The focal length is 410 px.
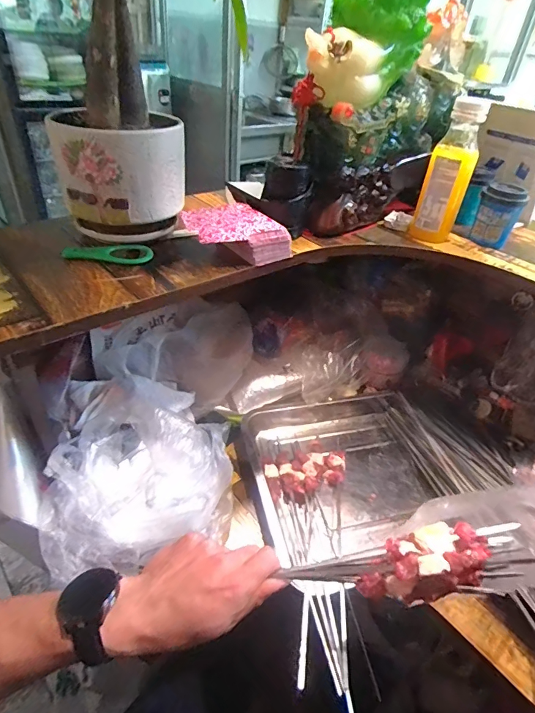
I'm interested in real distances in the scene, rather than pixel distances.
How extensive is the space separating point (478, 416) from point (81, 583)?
2.112ft

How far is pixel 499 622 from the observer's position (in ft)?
1.555

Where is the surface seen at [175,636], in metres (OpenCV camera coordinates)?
(-0.077, 0.235, 0.347)

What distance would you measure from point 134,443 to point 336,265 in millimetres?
501

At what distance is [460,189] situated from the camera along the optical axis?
0.545 metres

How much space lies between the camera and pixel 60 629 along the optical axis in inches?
14.02

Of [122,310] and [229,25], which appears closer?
[122,310]

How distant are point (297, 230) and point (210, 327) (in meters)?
0.236

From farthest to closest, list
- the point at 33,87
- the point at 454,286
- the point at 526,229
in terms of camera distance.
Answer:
1. the point at 33,87
2. the point at 454,286
3. the point at 526,229

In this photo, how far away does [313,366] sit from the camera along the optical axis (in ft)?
2.224

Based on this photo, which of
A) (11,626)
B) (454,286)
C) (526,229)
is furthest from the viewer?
(454,286)

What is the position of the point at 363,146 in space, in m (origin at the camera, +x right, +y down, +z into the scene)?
(0.128, -0.279, 0.549)

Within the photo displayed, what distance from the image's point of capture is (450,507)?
444 millimetres

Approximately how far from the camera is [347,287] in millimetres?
814

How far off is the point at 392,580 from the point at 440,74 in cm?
65.6

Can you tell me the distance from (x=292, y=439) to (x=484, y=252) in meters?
0.394

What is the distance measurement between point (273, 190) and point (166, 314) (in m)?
0.256

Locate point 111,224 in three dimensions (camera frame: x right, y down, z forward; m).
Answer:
(-0.176, -0.148, 0.466)

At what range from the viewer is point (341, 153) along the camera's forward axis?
0.544 metres

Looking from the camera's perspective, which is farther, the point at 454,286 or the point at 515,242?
the point at 454,286

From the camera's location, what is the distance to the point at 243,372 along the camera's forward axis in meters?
0.702

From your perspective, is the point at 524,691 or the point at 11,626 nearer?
the point at 11,626

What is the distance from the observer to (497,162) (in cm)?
65.8
